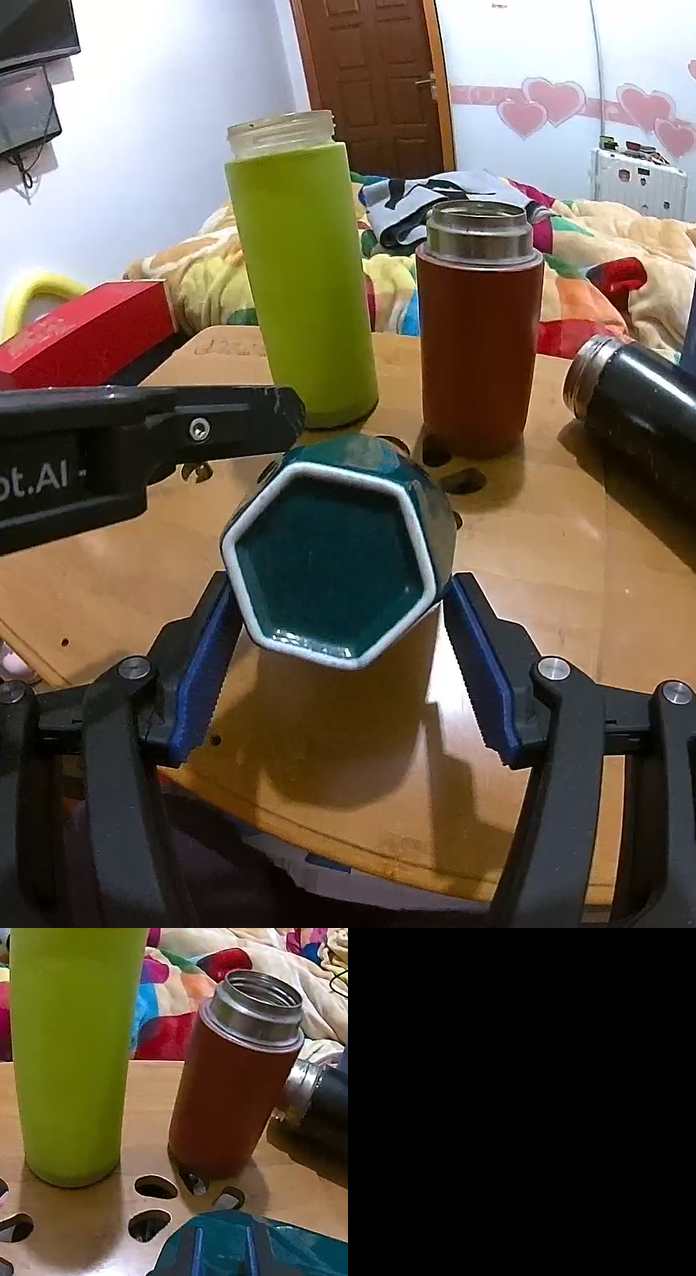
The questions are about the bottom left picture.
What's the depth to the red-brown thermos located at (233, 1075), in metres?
0.196 m

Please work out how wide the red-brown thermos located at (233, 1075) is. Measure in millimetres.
58 mm

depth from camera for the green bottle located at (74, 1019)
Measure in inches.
5.7 in

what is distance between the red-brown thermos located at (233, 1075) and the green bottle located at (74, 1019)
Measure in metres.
0.085 m

